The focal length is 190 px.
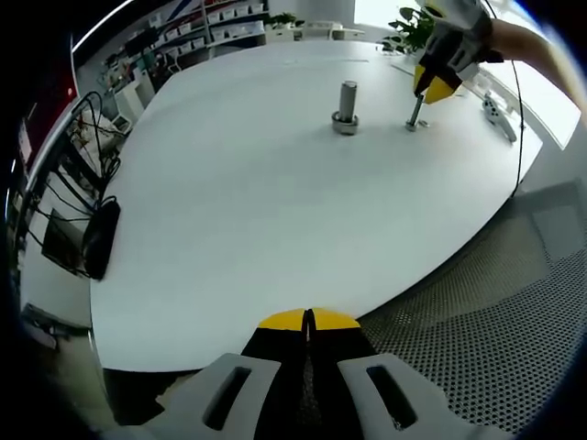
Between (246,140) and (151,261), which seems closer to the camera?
(151,261)

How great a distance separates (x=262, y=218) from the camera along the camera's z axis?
0.566 feet

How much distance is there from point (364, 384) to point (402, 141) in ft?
0.875

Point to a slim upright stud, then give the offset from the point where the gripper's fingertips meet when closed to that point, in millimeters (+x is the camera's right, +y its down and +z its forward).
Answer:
(415, 112), offset (165, -211, 89)

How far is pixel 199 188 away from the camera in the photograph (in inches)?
7.67

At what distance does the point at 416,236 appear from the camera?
158 mm

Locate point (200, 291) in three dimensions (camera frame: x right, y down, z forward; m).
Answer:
(-0.089, 0.059, 0.141)

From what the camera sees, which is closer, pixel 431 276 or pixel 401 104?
pixel 431 276

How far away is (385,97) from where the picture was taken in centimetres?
29.3

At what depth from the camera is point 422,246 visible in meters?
0.154

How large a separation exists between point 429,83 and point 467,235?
0.203 m

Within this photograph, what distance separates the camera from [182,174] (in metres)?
0.208

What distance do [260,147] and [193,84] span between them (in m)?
0.482

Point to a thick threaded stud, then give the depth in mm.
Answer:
(347, 105), 194 mm

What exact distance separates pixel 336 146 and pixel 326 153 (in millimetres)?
19

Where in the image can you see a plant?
[417,23]

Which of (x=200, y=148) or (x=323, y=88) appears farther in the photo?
(x=323, y=88)

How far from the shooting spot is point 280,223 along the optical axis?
0.556 ft

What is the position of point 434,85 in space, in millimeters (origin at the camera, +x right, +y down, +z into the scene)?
(161, -170, 153)

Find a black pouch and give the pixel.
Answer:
(99,236)

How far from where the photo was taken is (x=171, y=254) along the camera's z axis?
0.158m

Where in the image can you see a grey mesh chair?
(495, 312)

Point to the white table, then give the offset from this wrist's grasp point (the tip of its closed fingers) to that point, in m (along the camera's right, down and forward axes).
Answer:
(266,211), offset (-0.032, -0.061, 0.052)
